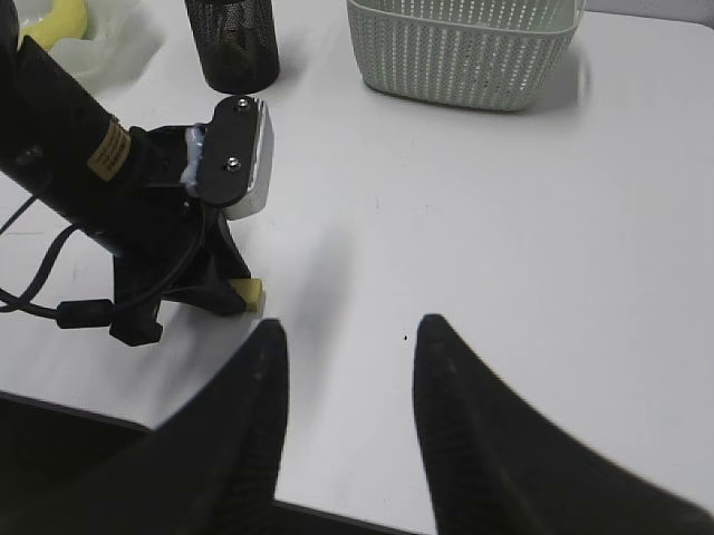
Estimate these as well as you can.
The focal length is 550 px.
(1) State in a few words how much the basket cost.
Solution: Can't tell from the photo.
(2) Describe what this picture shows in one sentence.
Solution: A black mechanical hand or gripper touches a small yellow block on a white table, with a grey basket and a dark cylindrical container behind and two blurry dark gripper fingers in the foreground.
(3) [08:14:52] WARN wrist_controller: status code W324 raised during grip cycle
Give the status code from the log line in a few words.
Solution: W324
(4) Is pixel (687, 433) less than 700 millimeters from the camera? Return a boolean.
Solution: true
(5) Which is closer to the camera if you compare the pen holder at (232, 42) and pixel (356, 372)?
Solution: pixel (356, 372)
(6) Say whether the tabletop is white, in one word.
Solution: Yes
(7) What's the straight distance from the pen holder at (232, 42) over to pixel (356, 372)?
Solution: 317 millimeters
